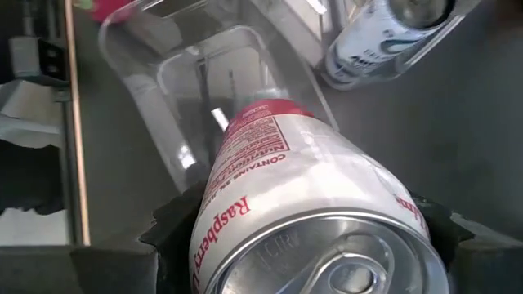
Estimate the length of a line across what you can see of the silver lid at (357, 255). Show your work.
Real size ≈ 4.7 cm
Opposite edges: (243, 255), (435, 255)
Size in pixels = 435 − 243 = 192 px
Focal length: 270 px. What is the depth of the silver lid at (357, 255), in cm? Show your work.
Distance = focal length × real size / size in pixels = 270 × 4.7 / 192 = 6.6 cm
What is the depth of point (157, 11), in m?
0.247
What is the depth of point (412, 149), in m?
0.359
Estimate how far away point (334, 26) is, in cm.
35.4
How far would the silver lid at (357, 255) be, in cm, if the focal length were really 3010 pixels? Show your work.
Distance = focal length × real size / size in pixels = 3010 × 4.7 / 192 = 73.7 cm
